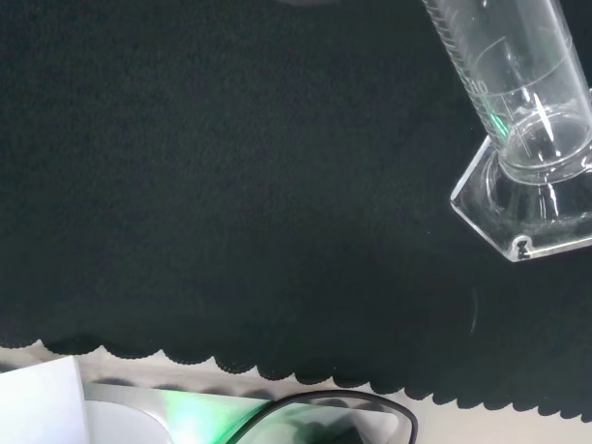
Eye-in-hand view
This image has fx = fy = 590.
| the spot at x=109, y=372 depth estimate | 393 millimeters. |
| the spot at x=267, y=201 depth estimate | 354 millimeters. |
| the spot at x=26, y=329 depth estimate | 354 millimeters. |
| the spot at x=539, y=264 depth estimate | 461 millimeters. |
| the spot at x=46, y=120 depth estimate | 290 millimeters. |
